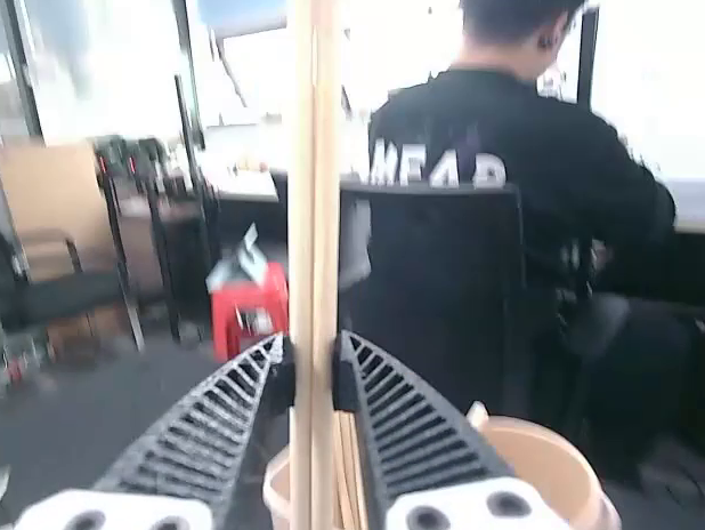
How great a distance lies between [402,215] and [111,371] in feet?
1.47

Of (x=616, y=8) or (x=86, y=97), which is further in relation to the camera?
(x=86, y=97)

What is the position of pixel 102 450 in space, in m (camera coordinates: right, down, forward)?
(-0.259, 0.192, 0.538)

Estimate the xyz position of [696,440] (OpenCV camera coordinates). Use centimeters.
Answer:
(77.3, 39.3, 118.3)

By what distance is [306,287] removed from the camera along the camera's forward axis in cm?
12.3

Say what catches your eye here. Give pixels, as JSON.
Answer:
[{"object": "paper cup", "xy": [556, 457]}]

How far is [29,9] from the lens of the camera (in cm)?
222.0

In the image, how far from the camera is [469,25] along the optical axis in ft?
2.46

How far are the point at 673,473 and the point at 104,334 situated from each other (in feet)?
6.18

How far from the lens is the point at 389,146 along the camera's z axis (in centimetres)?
80.5

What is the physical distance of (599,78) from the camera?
4.727 ft

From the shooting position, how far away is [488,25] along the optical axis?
0.73 metres

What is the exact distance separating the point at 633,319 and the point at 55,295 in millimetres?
1634

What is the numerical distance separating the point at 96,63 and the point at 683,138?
2376 millimetres

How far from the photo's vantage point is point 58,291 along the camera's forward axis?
5.563 feet

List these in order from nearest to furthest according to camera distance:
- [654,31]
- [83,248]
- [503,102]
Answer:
[503,102], [654,31], [83,248]

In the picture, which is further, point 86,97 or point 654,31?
point 86,97

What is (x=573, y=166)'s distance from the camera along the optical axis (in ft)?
2.41
